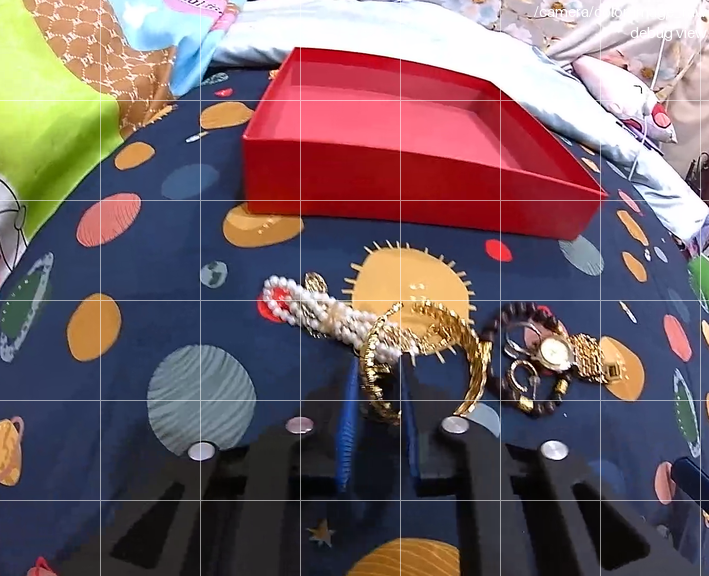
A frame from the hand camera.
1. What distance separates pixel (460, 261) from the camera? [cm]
Depth: 18.2 centimetres.
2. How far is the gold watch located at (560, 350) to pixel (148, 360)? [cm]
Roughly 19.9 centimetres in a straight line.
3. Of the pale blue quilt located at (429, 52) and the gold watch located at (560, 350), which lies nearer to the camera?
The closer one is the gold watch.
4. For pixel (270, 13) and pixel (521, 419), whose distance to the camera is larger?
Pixel (270, 13).
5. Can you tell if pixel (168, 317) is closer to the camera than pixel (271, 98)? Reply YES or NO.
YES
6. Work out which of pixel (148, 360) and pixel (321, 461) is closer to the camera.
Pixel (321, 461) is in front.
